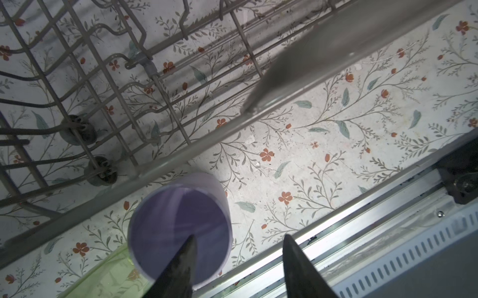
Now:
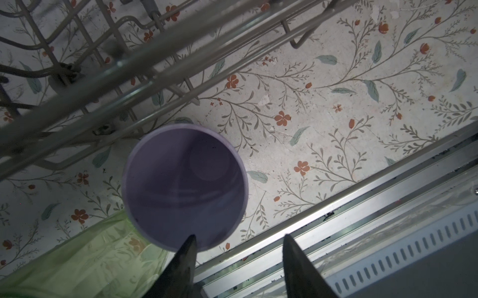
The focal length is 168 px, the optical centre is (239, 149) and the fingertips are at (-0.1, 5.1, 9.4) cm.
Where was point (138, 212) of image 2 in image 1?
[140, 255]
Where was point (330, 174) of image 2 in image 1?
[311, 203]
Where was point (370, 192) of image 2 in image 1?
[347, 217]
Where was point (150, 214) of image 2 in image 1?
[151, 255]
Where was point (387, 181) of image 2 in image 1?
[362, 207]
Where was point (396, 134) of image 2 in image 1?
[367, 165]
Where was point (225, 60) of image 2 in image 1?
[216, 107]
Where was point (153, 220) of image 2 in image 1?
[154, 261]
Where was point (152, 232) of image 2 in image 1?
[152, 273]
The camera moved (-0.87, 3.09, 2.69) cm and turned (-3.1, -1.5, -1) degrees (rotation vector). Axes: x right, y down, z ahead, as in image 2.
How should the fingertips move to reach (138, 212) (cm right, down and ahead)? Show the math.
Same point in image 1: (140, 255)
Lens distortion: small, but non-square pixels can throw off triangulation
Depth ≈ 11.0 cm
Right of the camera ≈ -6.6 cm
Down from the camera ≈ 3.9 cm
From the fingertips = (right, down, depth) - fingertips = (-6.6, 3.9, 11.0) - (-0.1, 5.1, 9.4) = (-6.5, -1.2, 1.6) cm
Would the fingertips close on that exact spot? no
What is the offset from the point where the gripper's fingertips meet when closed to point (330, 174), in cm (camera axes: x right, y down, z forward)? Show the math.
Same point in image 1: (311, 203)
Lens distortion: small, but non-square pixels can throw off triangulation
Depth ≈ 21.6 cm
Right of the camera ≈ 11.8 cm
Down from the camera ≈ 3.1 cm
From the fingertips = (right, down, depth) - fingertips = (11.8, 3.1, 21.6) - (-0.1, 5.1, 9.4) = (11.9, -2.0, 12.2) cm
Would the fingertips close on that exact spot? no
